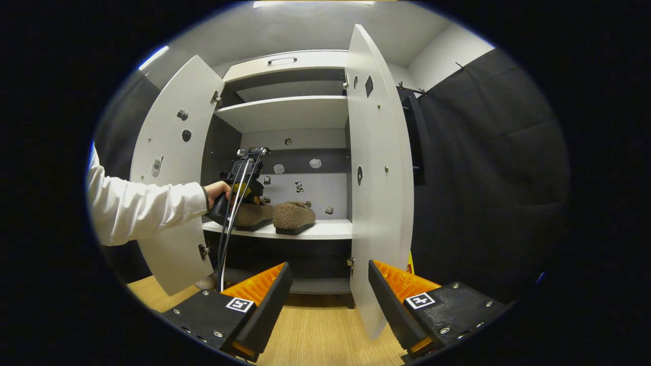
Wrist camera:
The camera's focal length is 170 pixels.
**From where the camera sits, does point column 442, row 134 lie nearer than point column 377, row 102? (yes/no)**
no

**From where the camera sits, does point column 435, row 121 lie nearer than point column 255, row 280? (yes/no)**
no

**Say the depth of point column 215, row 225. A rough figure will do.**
425 mm

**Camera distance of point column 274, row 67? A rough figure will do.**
412 mm

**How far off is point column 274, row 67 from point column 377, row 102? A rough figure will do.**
496 mm

